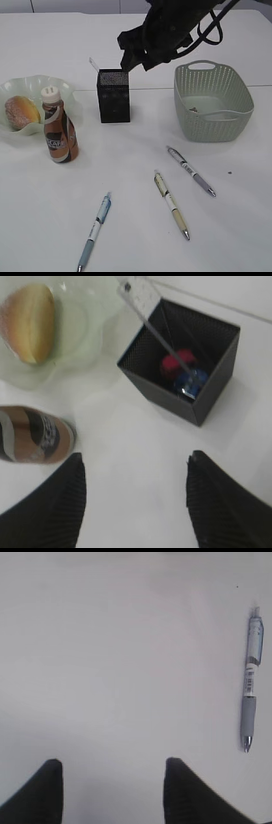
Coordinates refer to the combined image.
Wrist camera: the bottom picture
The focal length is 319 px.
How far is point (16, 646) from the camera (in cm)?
29.4
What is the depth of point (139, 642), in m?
0.313
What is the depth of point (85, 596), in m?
0.309
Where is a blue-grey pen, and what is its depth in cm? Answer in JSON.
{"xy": [251, 682], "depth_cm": 31.9}
